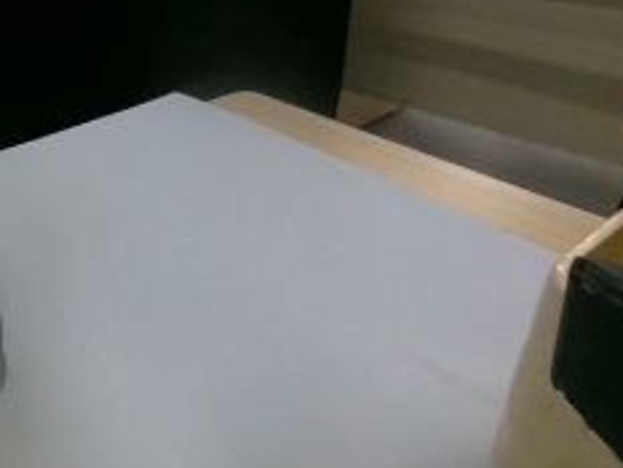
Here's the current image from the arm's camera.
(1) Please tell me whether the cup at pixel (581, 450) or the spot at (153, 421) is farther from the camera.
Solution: spot at (153, 421)
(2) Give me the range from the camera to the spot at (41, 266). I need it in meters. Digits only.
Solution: 0.372
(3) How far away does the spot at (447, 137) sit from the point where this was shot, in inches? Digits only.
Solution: 73.6
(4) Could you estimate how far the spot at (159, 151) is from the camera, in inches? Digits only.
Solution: 20.5
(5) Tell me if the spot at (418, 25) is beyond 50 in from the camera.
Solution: Yep
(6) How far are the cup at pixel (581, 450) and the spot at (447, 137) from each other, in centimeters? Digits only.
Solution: 172.8
